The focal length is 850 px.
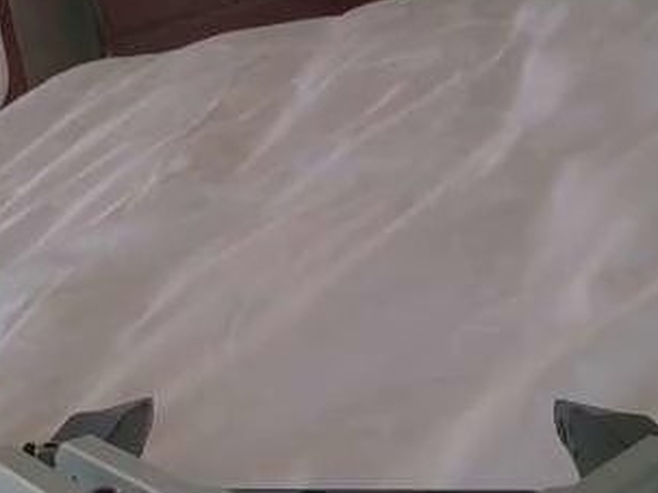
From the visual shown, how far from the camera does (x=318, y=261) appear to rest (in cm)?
60.4

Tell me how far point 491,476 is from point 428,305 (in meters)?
0.16

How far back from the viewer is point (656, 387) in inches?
15.65

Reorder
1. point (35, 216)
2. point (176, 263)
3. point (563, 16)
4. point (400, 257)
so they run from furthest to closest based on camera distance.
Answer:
point (563, 16) → point (35, 216) → point (176, 263) → point (400, 257)

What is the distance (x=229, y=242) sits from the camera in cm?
67.9

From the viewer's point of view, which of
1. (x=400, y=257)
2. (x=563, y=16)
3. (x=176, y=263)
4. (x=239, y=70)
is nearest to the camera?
(x=400, y=257)

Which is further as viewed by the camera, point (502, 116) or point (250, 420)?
point (502, 116)

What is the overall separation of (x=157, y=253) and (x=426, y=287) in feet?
0.82

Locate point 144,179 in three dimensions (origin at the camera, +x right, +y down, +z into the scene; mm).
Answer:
(-188, -69, 862)

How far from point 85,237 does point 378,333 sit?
13.91 inches

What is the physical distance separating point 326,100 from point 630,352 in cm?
59.2

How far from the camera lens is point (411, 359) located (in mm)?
481

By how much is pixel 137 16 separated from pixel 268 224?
2.50 meters

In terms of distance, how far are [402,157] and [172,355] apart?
0.977ft

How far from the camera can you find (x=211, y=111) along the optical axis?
41.06 inches

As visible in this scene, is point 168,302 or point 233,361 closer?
point 233,361

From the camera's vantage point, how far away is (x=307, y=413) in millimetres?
458

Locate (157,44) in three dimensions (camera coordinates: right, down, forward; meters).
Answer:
(-0.612, -0.721, 3.000)

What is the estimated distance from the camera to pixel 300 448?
435mm

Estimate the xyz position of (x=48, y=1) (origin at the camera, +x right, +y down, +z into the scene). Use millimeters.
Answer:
(-990, -868, 2954)

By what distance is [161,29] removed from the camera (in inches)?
117.39

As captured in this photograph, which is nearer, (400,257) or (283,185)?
(400,257)

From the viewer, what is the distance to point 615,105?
0.69 m
